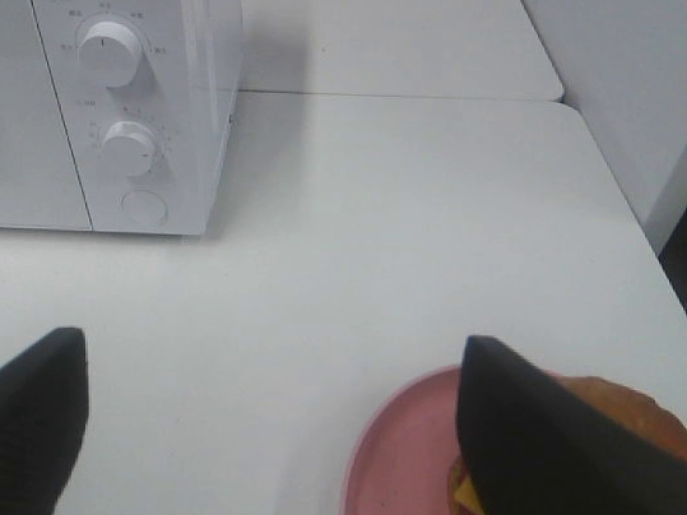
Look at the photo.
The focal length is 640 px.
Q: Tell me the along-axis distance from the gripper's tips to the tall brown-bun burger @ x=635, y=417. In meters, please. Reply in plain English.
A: Ignoring sideways offset, the tall brown-bun burger @ x=635, y=417 is ahead of the fingertips along the gripper's axis by 0.146 meters.
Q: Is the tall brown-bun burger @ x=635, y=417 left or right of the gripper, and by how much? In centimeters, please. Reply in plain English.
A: Taken left-right from the claw, the tall brown-bun burger @ x=635, y=417 is located 17.2 centimeters right.
